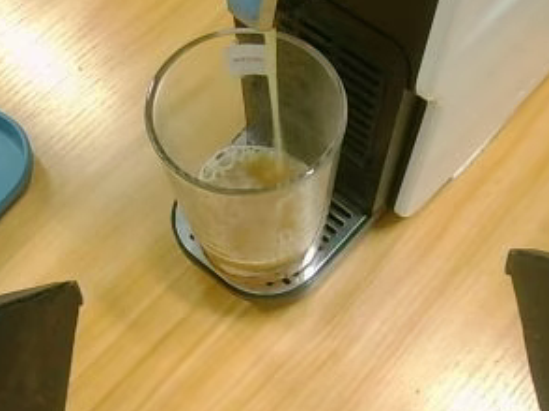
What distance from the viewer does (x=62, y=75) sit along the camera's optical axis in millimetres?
366

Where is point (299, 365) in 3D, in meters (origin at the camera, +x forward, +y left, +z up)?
(0.266, -0.012, -0.078)

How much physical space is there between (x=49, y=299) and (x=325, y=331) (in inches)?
7.48

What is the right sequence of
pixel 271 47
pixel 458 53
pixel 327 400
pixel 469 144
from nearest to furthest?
pixel 458 53 < pixel 271 47 < pixel 327 400 < pixel 469 144

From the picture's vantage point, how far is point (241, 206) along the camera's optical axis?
20.5 centimetres

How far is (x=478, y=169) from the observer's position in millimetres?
327

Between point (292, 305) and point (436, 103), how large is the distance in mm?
119

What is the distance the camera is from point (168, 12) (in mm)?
394

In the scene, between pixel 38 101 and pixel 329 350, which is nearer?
pixel 329 350

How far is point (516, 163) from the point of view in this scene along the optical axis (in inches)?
12.93

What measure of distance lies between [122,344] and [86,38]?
208mm

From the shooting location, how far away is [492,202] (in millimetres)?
315

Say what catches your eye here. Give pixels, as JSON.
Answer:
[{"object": "clear glass", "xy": [247, 155]}]

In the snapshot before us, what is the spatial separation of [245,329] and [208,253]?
0.163 ft

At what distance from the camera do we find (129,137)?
341 millimetres

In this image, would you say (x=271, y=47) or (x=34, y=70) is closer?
(x=271, y=47)

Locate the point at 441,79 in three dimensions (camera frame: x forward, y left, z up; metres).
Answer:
(0.204, -0.058, 0.043)

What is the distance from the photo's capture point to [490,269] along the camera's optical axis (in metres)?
0.293
